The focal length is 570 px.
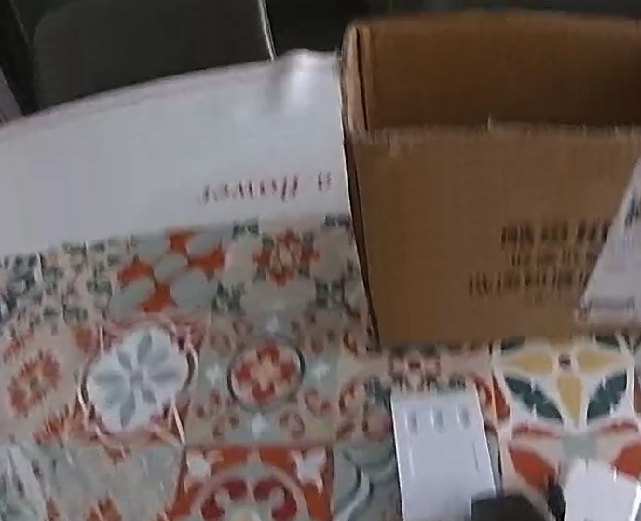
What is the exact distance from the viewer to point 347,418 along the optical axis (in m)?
0.325

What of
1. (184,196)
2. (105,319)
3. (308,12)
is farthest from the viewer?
(308,12)

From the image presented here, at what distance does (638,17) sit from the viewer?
702mm

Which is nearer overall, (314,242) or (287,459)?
(287,459)

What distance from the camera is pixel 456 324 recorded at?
326 mm

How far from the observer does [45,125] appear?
70.8 cm

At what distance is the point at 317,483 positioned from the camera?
29.9cm

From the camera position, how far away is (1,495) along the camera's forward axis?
32.9 centimetres

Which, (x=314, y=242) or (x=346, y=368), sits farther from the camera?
(x=314, y=242)

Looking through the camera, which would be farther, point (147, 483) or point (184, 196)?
point (184, 196)

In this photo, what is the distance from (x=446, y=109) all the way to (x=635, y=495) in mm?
276

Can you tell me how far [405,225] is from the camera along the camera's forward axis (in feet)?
0.894

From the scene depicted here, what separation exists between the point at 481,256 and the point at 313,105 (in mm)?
352

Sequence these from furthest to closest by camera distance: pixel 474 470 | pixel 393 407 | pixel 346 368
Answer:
1. pixel 346 368
2. pixel 393 407
3. pixel 474 470

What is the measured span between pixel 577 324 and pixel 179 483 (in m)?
0.258

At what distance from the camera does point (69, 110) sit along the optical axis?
0.721 m

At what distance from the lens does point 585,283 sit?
0.960 feet

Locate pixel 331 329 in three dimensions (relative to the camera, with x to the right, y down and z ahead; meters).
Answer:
(0.007, 0.045, 0.373)

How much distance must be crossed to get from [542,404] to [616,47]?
24.6 centimetres

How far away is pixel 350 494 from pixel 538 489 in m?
0.103

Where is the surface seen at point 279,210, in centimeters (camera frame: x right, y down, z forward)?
(-3.4, -4.2, 47.1)

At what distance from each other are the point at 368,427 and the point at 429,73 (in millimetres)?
232

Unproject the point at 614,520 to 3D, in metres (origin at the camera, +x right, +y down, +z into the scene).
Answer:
(0.139, 0.120, 0.225)
